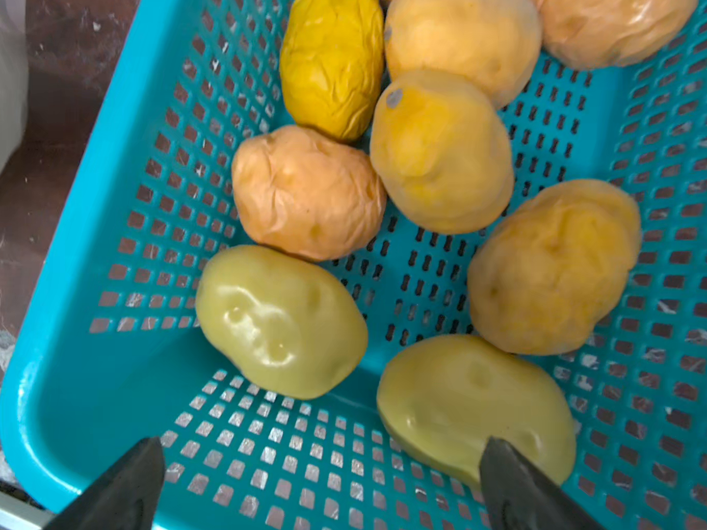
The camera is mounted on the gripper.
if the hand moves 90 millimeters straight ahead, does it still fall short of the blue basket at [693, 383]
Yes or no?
no

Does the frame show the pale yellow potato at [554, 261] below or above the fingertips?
above

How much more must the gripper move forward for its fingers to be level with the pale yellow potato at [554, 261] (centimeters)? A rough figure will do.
around 8 centimeters

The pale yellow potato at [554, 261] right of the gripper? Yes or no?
yes

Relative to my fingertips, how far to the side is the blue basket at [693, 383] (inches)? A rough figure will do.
6 inches to the right

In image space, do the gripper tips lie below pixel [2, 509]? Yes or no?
no

